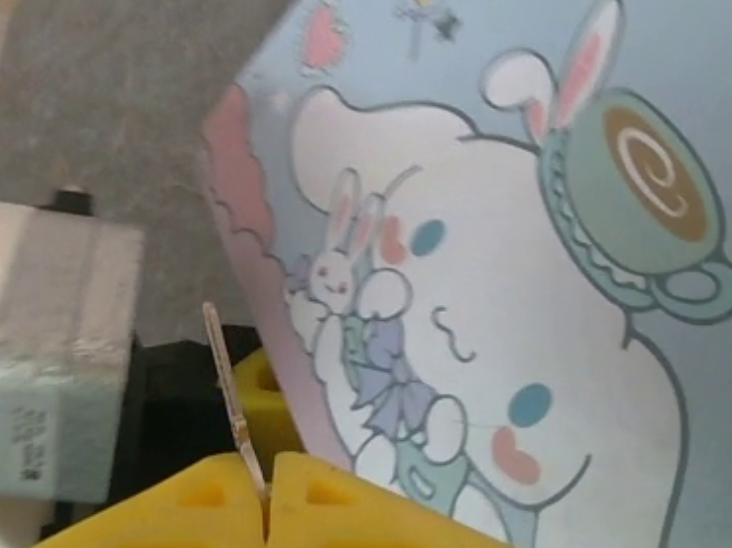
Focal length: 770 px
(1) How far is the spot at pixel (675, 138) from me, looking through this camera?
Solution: 11.9 centimetres.
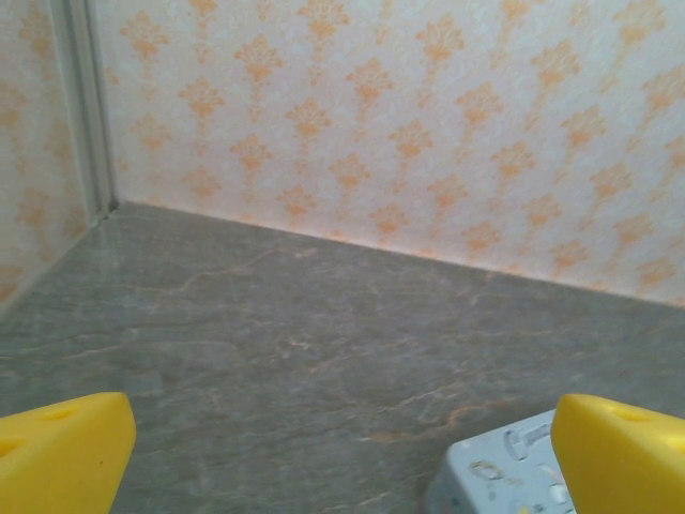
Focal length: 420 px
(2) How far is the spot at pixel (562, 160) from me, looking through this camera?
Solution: 57.0 centimetres.
